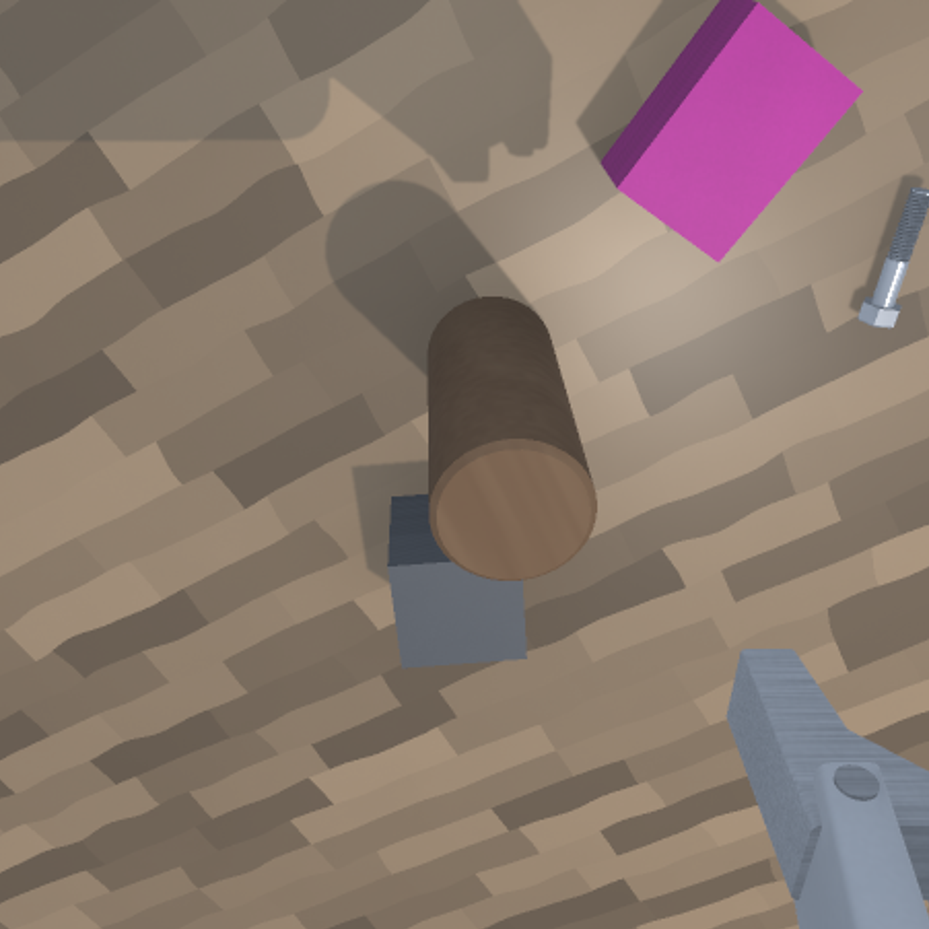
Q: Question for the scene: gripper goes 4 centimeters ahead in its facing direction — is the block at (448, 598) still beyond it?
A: Yep
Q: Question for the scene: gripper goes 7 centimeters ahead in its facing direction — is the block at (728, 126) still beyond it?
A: Yep
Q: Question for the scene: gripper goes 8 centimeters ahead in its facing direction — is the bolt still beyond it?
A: Yep
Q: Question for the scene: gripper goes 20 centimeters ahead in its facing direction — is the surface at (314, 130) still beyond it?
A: Nope
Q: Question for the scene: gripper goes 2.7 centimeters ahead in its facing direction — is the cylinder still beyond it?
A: Yep
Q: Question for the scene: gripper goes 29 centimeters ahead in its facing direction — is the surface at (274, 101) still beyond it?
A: Nope
